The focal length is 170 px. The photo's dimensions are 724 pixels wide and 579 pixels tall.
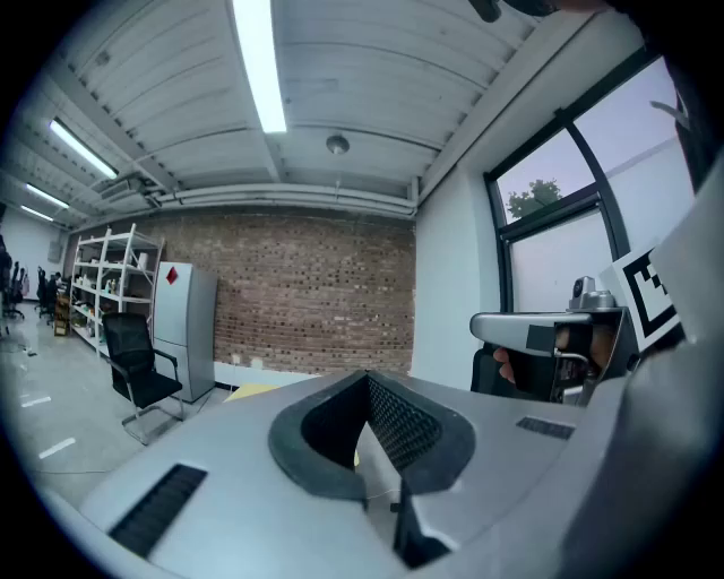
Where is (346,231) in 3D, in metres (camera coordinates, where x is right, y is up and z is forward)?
(-0.238, 0.741, 2.183)

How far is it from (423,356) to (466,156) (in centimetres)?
219.5

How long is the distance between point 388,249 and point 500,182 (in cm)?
150.8

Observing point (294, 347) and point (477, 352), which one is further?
point (294, 347)

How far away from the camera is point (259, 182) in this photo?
6.211ft

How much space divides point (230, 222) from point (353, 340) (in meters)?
2.307

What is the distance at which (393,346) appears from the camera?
7.020 feet

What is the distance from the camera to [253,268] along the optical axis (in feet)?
6.268

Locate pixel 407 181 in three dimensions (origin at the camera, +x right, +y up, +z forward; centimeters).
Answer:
(56.5, 139.5, 200.4)

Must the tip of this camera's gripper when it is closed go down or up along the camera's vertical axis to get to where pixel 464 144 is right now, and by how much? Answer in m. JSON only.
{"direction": "up", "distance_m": 1.325}

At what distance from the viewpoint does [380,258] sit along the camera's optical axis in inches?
87.81

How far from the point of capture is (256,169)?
1.716 meters

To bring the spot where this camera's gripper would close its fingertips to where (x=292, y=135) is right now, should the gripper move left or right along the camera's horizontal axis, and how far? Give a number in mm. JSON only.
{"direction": "left", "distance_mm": 737}

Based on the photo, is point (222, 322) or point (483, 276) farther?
point (222, 322)

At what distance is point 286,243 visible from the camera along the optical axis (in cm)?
202.1

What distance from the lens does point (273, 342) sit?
1.873 metres

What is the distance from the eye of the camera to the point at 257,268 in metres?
1.920

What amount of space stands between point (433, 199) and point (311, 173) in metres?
1.575

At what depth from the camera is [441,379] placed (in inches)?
59.43

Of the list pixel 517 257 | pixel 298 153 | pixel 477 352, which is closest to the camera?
pixel 477 352

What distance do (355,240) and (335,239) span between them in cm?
26.6

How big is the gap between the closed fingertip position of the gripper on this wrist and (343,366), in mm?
2126

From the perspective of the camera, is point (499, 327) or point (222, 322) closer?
point (499, 327)

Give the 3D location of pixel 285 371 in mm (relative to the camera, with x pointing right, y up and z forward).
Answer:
(-968, -1033, 1859)

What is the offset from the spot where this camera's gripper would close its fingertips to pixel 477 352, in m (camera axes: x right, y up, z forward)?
(0.699, -0.354, 0.807)

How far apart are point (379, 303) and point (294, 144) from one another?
2102mm

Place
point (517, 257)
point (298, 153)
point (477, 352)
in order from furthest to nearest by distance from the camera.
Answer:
point (298, 153)
point (517, 257)
point (477, 352)
